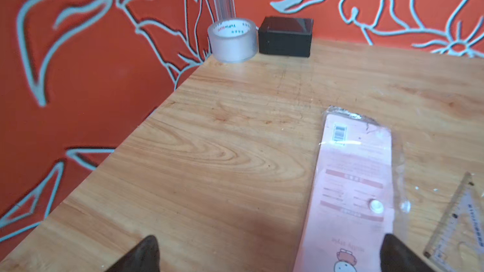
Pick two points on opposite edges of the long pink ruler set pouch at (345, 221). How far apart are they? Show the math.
Real span ~ 9.3 cm
Opposite edges: (306, 214), (407, 233)
Span in the image = sqrt((407 - 306)**2 + (233 - 214)**2) = 103 px
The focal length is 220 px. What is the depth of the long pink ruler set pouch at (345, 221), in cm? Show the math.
Depth = focal length * real span / span in the image = 220 * 9.3 / 103 = 19.9 cm
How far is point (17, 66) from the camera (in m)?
0.215
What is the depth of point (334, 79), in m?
0.378
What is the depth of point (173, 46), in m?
0.404
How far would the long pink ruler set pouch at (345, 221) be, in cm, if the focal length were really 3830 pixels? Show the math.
Depth = focal length * real span / span in the image = 3830 * 9.3 / 103 = 345.8 cm
